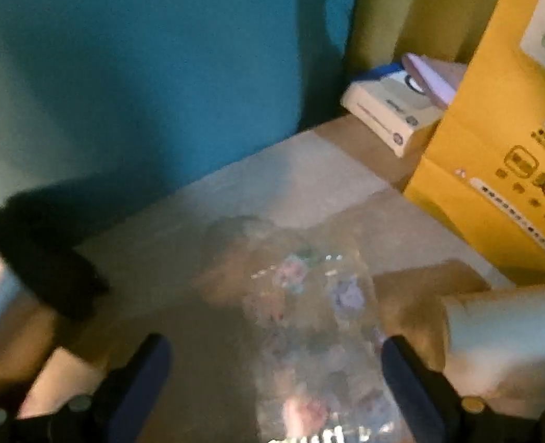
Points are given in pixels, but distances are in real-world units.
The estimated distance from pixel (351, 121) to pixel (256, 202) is 5 inches.
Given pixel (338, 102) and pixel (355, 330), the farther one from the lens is pixel (338, 102).
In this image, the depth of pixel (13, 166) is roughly 5 inches.
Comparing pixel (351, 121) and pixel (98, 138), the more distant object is pixel (351, 121).
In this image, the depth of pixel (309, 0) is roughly 7 inches.
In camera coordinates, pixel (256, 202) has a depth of 9 inches.
